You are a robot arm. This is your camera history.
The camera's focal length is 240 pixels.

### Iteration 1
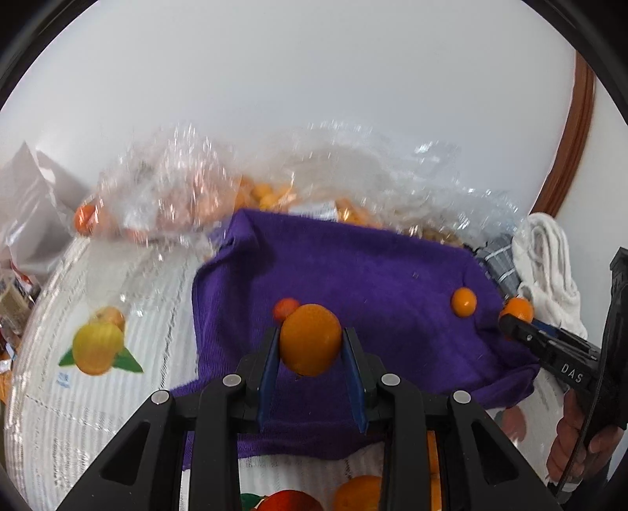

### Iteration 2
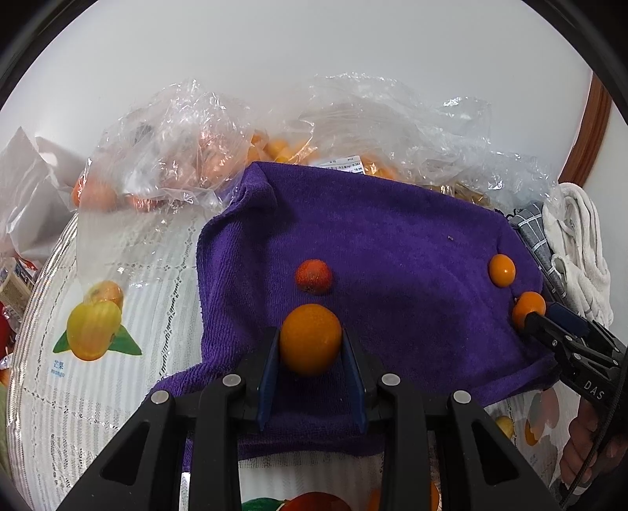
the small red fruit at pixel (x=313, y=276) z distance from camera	150 millimetres.
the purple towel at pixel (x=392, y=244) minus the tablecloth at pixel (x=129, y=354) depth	95 millimetres.
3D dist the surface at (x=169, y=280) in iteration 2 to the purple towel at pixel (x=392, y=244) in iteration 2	188 millimetres.
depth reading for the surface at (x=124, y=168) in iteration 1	183 millimetres.
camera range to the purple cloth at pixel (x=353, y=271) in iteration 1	260 millimetres.
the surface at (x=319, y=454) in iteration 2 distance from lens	103 millimetres.
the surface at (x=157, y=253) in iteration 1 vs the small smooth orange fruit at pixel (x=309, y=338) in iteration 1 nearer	The small smooth orange fruit at pixel (x=309, y=338) in iteration 1.
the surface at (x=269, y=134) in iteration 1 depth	281 millimetres.
